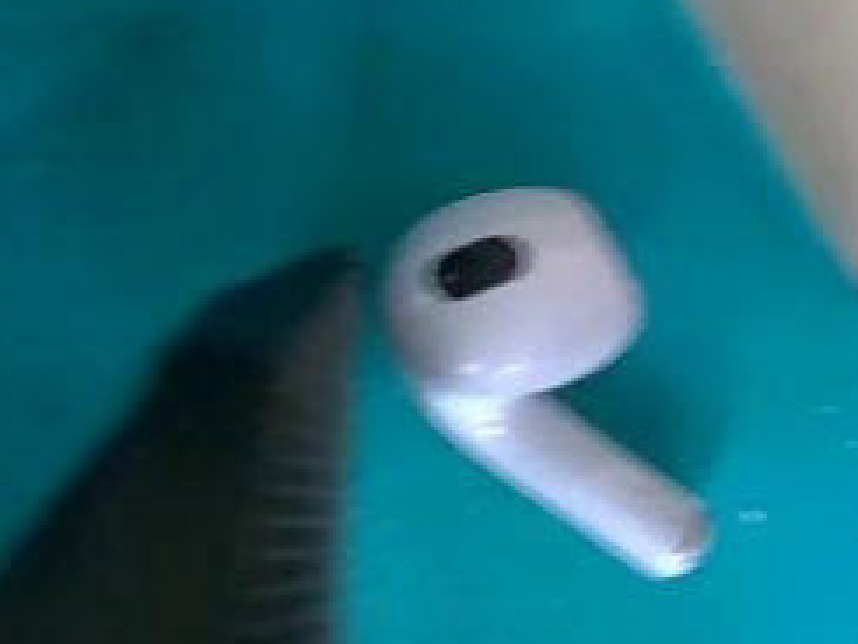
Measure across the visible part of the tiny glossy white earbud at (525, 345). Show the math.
Physical size: about 2.5 cm
Opposite edges: (482, 192), (578, 529)
Apparent size = sqrt((578 - 482)^2 + (529 - 192)^2) = 350 px
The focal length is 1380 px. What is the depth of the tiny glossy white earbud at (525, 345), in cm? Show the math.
Depth = focal length * physical size / apparent size = 1380 * 2.5 / 350 = 9.9 cm
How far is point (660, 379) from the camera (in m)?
0.109
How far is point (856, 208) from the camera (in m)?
0.115
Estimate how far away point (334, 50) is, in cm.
10.4
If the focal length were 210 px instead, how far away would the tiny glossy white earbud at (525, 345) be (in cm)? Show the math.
Depth = focal length * physical size / apparent size = 210 * 2.5 / 350 = 1.5 cm
